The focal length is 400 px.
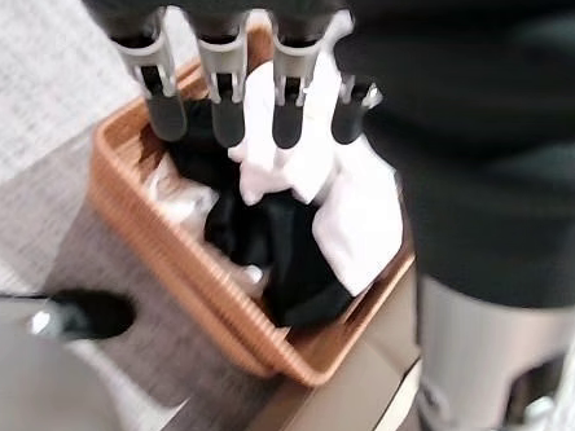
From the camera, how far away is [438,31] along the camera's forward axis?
56 millimetres

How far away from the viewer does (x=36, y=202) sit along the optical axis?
0.59 metres

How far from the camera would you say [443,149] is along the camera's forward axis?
6.2cm

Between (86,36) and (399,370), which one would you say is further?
(86,36)

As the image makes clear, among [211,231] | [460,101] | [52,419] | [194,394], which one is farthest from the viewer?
[194,394]

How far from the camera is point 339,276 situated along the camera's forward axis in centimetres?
47.1

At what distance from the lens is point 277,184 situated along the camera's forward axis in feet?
1.52

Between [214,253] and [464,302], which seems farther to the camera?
[214,253]

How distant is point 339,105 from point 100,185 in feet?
1.48

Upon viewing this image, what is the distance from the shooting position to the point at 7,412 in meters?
0.18

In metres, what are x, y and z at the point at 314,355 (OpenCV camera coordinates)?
(0.034, 0.180, 0.503)

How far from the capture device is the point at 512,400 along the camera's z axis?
0.07 metres

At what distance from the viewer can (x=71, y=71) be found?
663mm

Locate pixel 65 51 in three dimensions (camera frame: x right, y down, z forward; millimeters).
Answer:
(-357, -261, 667)

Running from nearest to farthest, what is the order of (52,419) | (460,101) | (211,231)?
(460,101), (52,419), (211,231)

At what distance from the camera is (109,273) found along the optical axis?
607 mm

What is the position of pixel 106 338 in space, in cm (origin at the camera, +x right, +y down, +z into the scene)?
(-27.1, 18.3, 57.6)

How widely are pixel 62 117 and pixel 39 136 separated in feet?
0.16

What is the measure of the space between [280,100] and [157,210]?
315mm

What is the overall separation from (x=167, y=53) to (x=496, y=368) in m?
0.12

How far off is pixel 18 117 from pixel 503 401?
0.72 metres

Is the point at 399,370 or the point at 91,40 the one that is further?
the point at 91,40

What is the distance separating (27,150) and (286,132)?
1.905 ft
